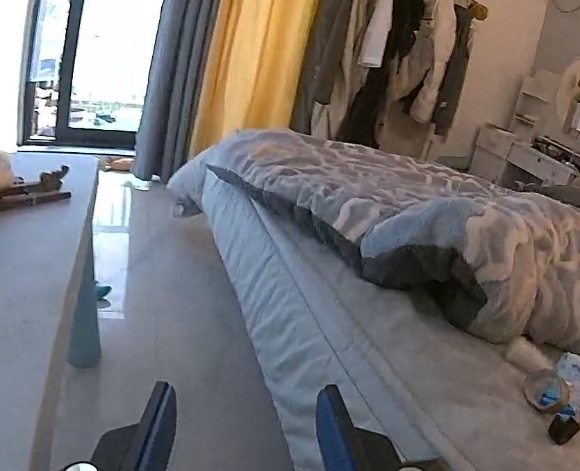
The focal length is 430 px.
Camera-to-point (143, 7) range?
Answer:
1.89 m
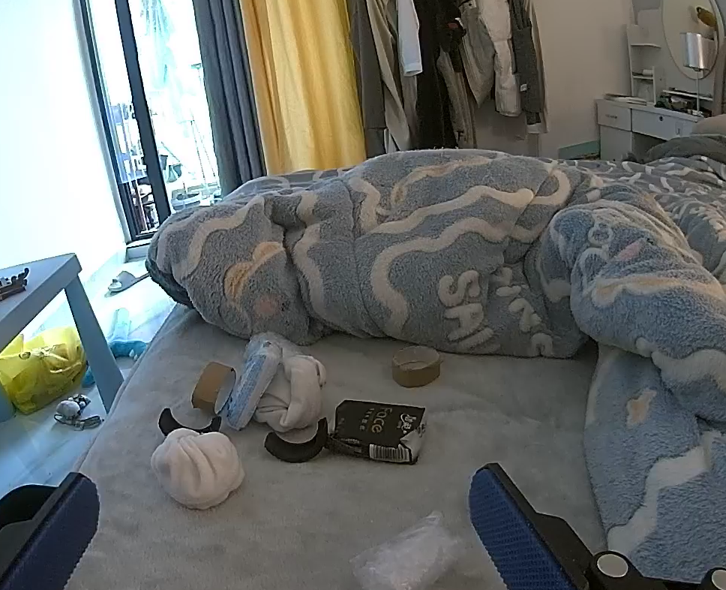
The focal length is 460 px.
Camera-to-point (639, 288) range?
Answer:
0.29 m
